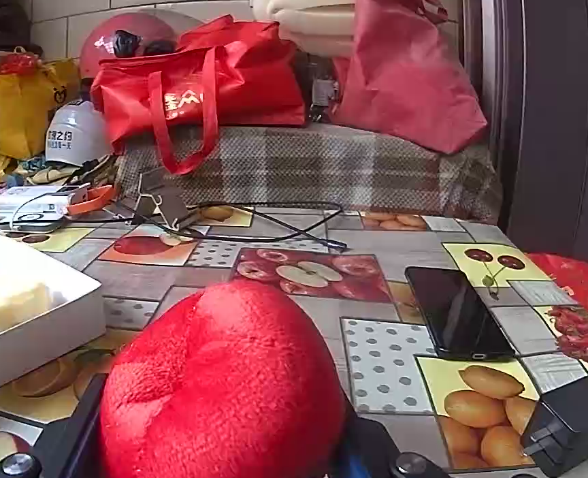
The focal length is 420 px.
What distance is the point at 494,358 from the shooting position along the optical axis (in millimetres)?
307

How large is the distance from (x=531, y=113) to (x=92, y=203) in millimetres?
768

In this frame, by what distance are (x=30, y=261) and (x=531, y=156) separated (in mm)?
803

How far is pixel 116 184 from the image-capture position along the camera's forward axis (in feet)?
2.526

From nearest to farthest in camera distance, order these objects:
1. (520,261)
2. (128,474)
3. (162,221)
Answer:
(128,474), (520,261), (162,221)

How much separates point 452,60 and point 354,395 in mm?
660

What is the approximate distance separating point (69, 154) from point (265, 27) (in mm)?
507

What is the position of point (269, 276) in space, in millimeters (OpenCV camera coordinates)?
(-25, 38, 421)

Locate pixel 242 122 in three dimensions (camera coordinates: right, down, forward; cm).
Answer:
(-8.8, -21.1, 73.8)

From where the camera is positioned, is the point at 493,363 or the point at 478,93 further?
the point at 478,93

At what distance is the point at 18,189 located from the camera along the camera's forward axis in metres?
0.581

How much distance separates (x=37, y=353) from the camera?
0.236 metres

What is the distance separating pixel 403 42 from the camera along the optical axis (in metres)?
0.684

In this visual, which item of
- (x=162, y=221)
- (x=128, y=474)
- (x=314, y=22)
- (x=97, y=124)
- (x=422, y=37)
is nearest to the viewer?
(x=128, y=474)

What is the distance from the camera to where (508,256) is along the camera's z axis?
0.510 m

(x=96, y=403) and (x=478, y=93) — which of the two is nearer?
(x=96, y=403)

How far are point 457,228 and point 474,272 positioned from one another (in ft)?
0.457

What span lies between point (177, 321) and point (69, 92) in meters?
1.030

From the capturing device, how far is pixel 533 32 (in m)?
0.623

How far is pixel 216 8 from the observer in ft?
3.180

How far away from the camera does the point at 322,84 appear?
34.20 inches

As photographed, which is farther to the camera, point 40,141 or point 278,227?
point 40,141

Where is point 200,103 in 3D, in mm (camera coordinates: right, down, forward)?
(-155, -238, 691)
